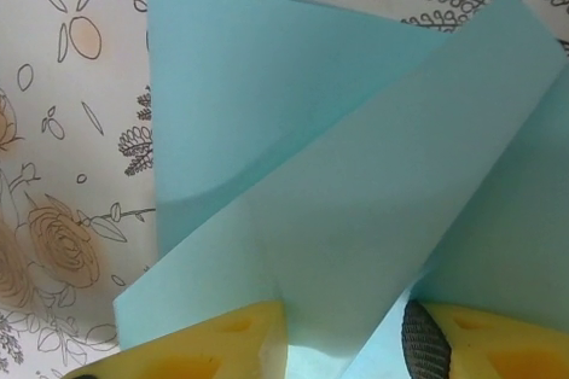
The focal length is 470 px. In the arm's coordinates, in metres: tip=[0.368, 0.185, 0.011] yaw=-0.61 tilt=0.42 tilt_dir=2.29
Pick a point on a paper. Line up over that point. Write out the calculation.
Paper: at (326, 225)
Spot straight below the gripper: (356, 319)
Error right in the image ≈ -0.005 m
Error up in the image ≈ 0.021 m
Image right, in the arm's axes = (cos(yaw), sin(yaw)) = (cos(-0.61), sin(-0.61)) = (0.820, -0.573)
Image up, in the arm's axes = (-sin(yaw), cos(yaw)) = (0.573, 0.820)
Move = error right × image right + error up × image up = -0.005 × (0.820, -0.573) + 0.021 × (0.573, 0.820) = (0.008, 0.020) m
Target = tip + move = (0.368, 0.185) + (0.008, 0.020) = (0.376, 0.205) m
Distance to move = √(0.008² + 0.020²) = 0.022 m
Lined up before moving (within 0.02 m)? 0.022 ≥ 0.02, so no
